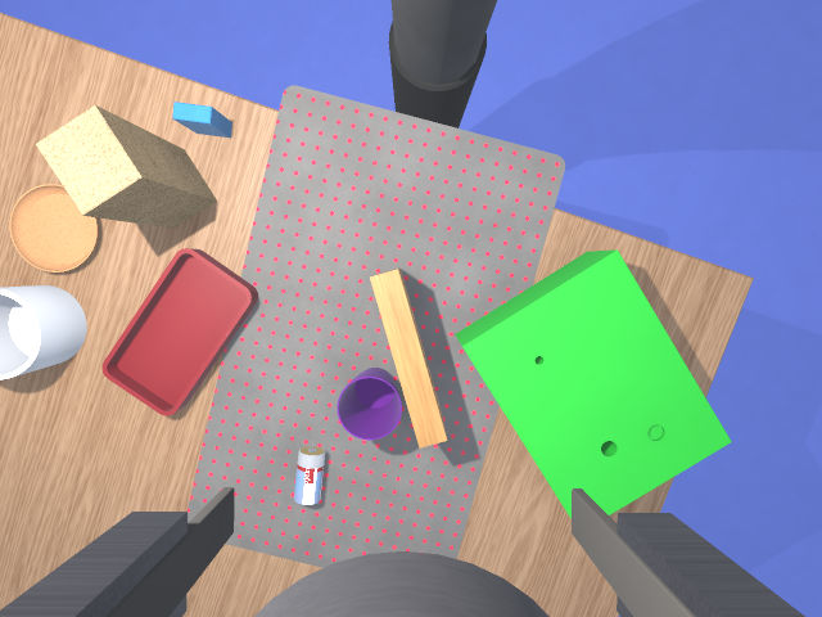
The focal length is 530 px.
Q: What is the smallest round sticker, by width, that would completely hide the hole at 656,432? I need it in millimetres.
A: 14 mm
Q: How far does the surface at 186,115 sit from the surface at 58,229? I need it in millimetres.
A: 183 mm
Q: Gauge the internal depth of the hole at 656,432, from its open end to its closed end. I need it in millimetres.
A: 4 mm
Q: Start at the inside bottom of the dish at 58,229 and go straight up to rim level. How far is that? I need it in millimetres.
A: 11 mm
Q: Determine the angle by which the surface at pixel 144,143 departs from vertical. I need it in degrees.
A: 0°
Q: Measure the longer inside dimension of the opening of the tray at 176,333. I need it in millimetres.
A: 140 mm
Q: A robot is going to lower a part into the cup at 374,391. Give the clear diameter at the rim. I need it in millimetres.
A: 53 mm
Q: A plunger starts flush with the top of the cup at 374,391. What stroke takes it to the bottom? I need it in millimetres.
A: 71 mm
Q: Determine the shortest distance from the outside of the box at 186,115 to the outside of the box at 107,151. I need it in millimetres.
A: 19 mm
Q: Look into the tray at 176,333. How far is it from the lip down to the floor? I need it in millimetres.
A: 19 mm
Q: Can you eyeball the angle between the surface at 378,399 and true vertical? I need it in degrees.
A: 89°
